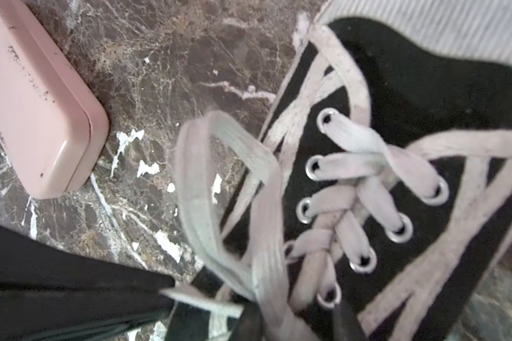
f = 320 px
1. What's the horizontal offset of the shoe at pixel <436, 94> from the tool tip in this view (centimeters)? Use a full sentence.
Lining my fingers up with the shoe at pixel <436, 94> takes a sideways move of 4.3 cm to the right.
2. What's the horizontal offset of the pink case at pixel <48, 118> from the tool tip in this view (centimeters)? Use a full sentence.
Lining my fingers up with the pink case at pixel <48, 118> takes a sideways move of 15.9 cm to the left.
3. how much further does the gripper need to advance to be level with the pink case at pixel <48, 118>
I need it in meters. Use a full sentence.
The along-axis distance from the fingertips to the pink case at pixel <48, 118> works out to 0.130 m.
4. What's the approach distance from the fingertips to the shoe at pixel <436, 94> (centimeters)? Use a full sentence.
In the pointing direction, the distance still to close between the jaws and the shoe at pixel <436, 94> is 3.2 cm.
